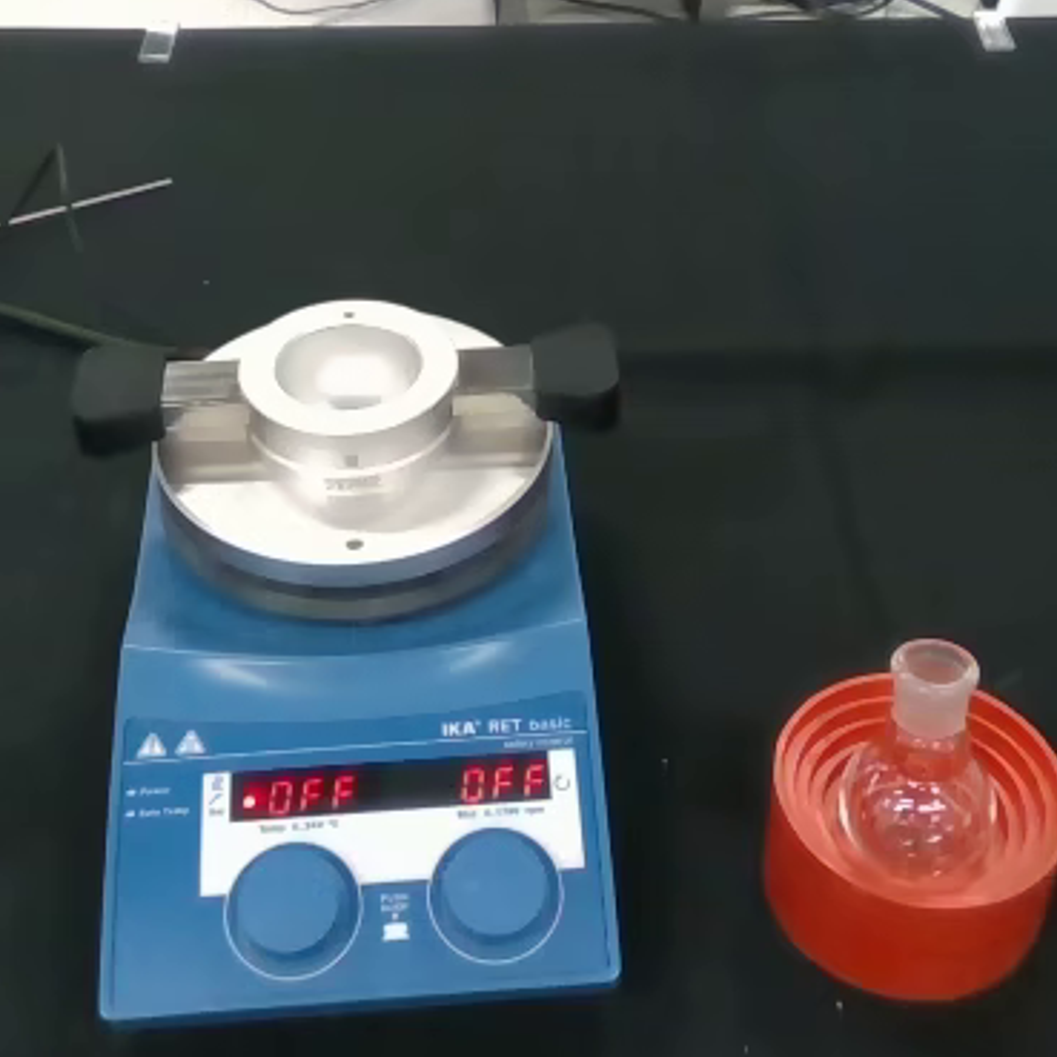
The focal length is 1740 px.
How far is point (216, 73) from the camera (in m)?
1.01
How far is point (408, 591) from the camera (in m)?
0.59
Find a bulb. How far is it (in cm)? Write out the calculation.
Position in the image: (915, 783)
Edges: (915, 643), (915, 880)
Span in the image = 880 - 643 = 237 px
Actual span ≈ 7.5 cm
Depth = focal length × actual span / span in the image = 1740 × 7.5 / 237 = 55.1 cm
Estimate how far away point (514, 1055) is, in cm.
54.3
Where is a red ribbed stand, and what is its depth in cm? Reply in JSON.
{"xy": [889, 938], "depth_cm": 54.1}
